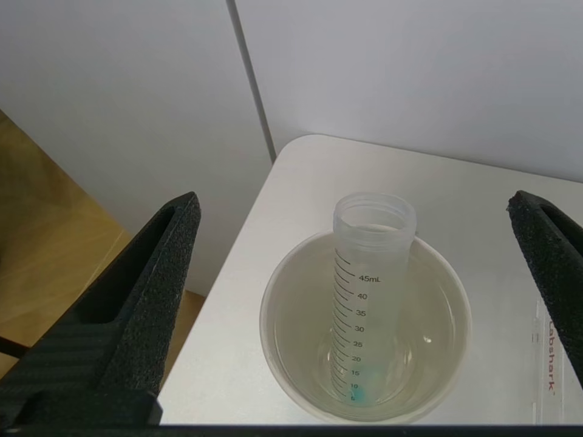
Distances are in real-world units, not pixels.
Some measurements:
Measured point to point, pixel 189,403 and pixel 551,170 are 29.2 centimeters apart.
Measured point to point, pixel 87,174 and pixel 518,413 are 63.4 centimeters apart.
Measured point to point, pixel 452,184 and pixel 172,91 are 25.6 centimeters apart.
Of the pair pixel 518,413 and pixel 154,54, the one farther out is pixel 154,54.
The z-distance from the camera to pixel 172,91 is 36.1 centimeters.
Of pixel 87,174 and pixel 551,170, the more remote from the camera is pixel 87,174.
